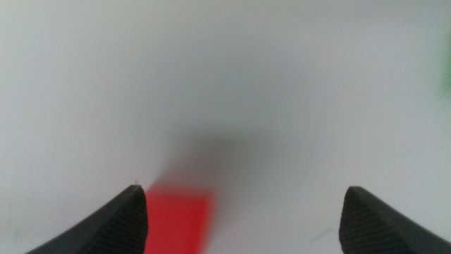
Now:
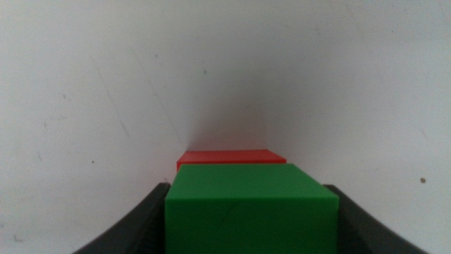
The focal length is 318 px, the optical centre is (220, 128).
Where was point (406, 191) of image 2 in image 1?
[328, 226]
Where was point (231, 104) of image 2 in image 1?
[201, 141]
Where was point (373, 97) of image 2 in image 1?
[312, 150]
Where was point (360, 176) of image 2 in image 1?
[293, 209]
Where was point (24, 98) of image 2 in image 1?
[46, 116]
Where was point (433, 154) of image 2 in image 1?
hidden
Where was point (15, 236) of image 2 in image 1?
[23, 218]
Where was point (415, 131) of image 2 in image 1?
[341, 181]
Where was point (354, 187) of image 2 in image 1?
[287, 217]
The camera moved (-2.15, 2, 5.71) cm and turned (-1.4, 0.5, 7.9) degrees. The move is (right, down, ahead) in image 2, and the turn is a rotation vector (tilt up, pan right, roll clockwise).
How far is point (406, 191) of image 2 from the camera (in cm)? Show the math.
Same point in image 1: (328, 226)
Lens distortion: small
Corrected for the turn = (328, 226) rotated by (1.4, -0.5, -7.9) degrees = (336, 202)
Shift in x = 336 − 406 = -70 px
Pixels from centre = 336 − 220 = 116 px
Depth = (focal length × move right − pixels from centre × move ahead) ÷ shift = (318 × (-2.15) − 116 × 5.71) ÷ (-70) = (-683.7 − 662.36) ÷ (-70) = -1346.06 ÷ (-70) = 19.2 cm
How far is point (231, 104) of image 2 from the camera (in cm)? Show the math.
Same point in image 1: (201, 141)
Lens distortion: small
Corrected for the turn = (201, 141) rotated by (1.4, -0.5, -7.9) degrees = (200, 136)
Shift in y = 136 − 104 = 32 px
Pixels from centre = 136 − 128 = 8 px
Depth = (focal length × move down − pixels from centre × move ahead) ÷ shift = (318 × 2 − 8 × 5.71) ÷ 32 = (636 − 45.68) ÷ 32 = 590.32 ÷ 32 = 18.4 cm
